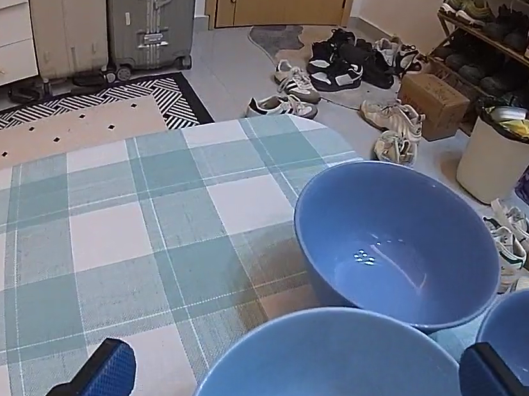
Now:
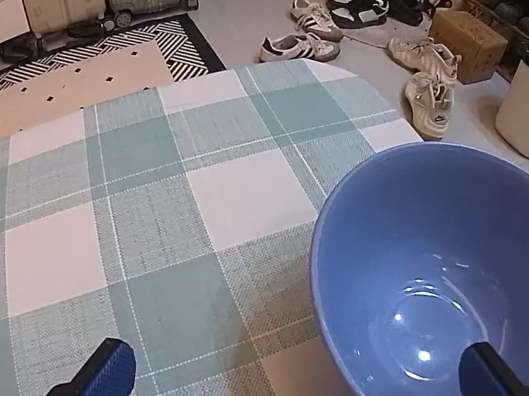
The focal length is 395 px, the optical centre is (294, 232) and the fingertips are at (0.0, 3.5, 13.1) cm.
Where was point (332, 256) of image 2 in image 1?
[311, 233]
